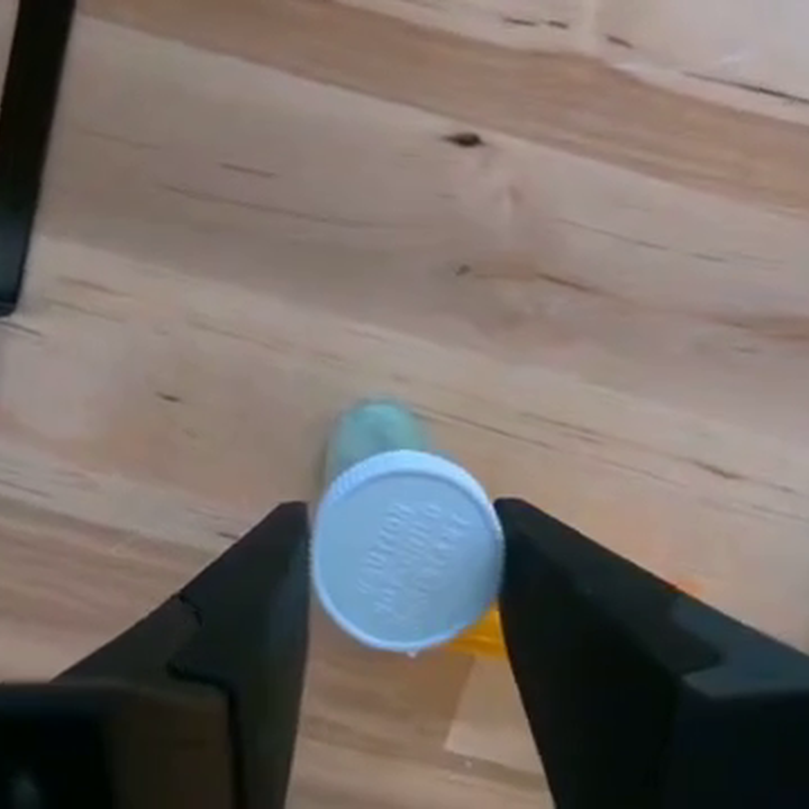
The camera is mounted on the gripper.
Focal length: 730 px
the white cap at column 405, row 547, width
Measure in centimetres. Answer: About 2.5 cm
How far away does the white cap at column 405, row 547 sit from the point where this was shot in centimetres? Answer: About 9.5 cm
